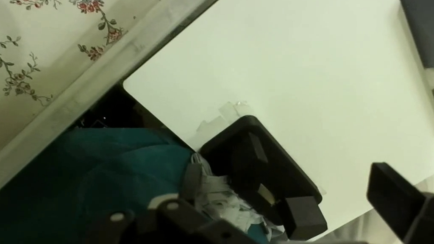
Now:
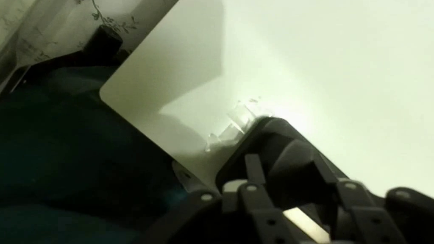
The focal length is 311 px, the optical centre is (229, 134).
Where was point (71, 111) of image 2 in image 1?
[107, 180]
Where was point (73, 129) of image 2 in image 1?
[110, 202]
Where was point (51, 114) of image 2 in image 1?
[82, 183]
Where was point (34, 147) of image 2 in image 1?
[62, 225]
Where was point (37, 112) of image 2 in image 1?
[63, 181]
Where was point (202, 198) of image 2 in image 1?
on the gripper
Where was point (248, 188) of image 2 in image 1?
on the gripper
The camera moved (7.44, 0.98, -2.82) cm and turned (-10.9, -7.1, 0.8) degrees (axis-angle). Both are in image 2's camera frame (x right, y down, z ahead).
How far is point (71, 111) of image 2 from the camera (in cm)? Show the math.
Match in image 1: (107, 180)
Lens distortion: small
Corrected for the turn = (107, 180) rotated by (10.9, 7.1, -0.8) degrees = (151, 121)
Shift in x = 151 − 71 = 80 px
Pixels from centre = 151 − 229 = -78 px
Depth = (focal length × move right − pixels from centre × move ahead) ÷ shift = (311 × 7.44 − (-78) × (-2.82)) ÷ 80 = (2313.84 − 219.96) ÷ 80 = 2093.88 ÷ 80 = 26.2 cm
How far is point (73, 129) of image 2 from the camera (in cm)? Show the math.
Match in image 1: (110, 202)
Lens distortion: small
Corrected for the turn = (110, 202) rotated by (10.9, 7.1, -0.8) degrees = (155, 142)
Shift in x = 155 − 73 = 82 px
Pixels from centre = 155 − 229 = -74 px
Depth = (focal length × move right − pixels from centre × move ahead) ÷ shift = (311 × 7.44 − (-74) × (-2.82)) ÷ 82 = (2313.84 − 208.68) ÷ 82 = 2105.16 ÷ 82 = 25.7 cm
